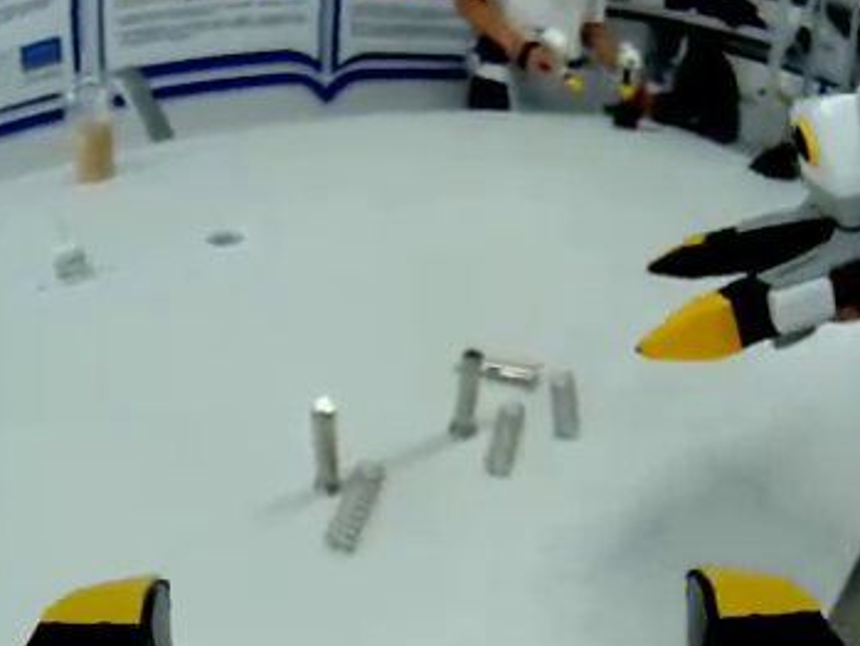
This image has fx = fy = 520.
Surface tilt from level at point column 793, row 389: 0 deg
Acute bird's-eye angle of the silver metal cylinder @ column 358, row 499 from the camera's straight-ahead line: 10 deg
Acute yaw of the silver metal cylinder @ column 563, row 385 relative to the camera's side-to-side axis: 81 deg
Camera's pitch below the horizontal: 32 deg
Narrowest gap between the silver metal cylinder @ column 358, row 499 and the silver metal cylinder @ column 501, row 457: 60 mm
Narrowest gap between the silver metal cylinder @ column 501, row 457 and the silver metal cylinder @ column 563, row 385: 20 mm
